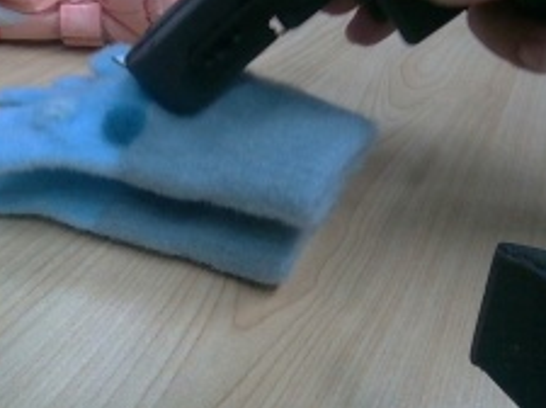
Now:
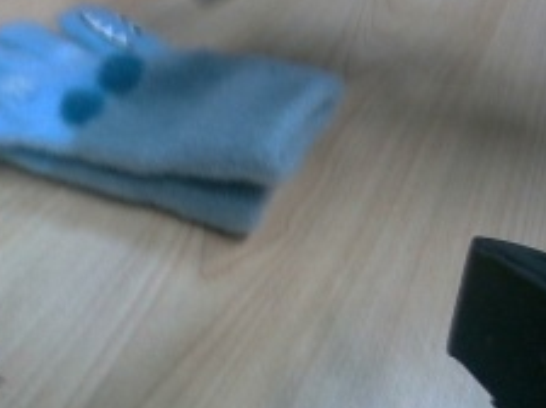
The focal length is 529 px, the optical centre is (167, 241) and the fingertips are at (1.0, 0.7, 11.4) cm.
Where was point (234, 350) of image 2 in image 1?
[269, 397]
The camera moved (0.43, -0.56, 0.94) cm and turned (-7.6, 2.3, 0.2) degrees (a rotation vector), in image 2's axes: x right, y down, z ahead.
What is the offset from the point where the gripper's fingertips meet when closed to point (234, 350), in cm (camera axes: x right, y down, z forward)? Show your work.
Match in image 1: (269, 397)
Lens distortion: small
With the camera's turn undone = (269, 397) rotated by (7.6, -2.3, -0.2) degrees = (245, 322)
Parallax in y = 322 − 350 = -28 px
Pixels from centre = 322 − 241 = 81 px
Depth = (focal length × move down − pixels from centre × move ahead) / parallax = (529 × (-0.56) − 81 × 0.94) / (-28) = (-296.24 − 76.14) / (-28) = -372.38 / (-28) = 13.3 cm
Right of the camera = (x − centre x) × depth / focal length = (234 − 167) × 13.3 / 529 = 1.7 cm
Down from the camera = (y − centre y) × depth / focal length = (350 − 241) × 13.3 / 529 = 2.7 cm
Offset = (right, down, depth) − fingertips = (1.7, 2.7, 13.3) − (1.0, 0.7, 11.4) = (0.7, 2.0, 1.9) cm
Between the fingers? no
